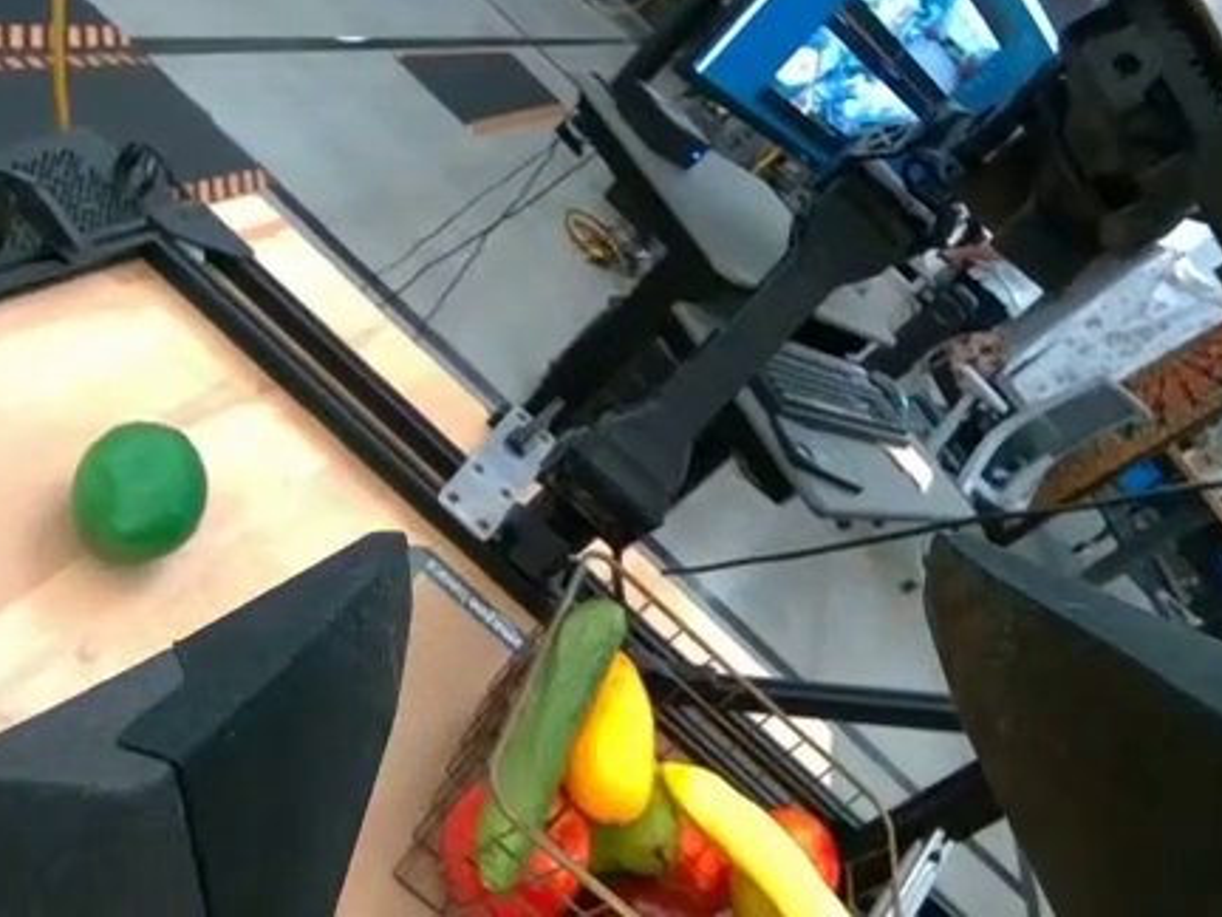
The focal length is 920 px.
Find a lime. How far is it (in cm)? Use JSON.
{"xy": [137, 482], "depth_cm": 46.8}
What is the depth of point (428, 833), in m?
0.510
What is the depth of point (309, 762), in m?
0.078
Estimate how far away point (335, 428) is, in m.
0.683
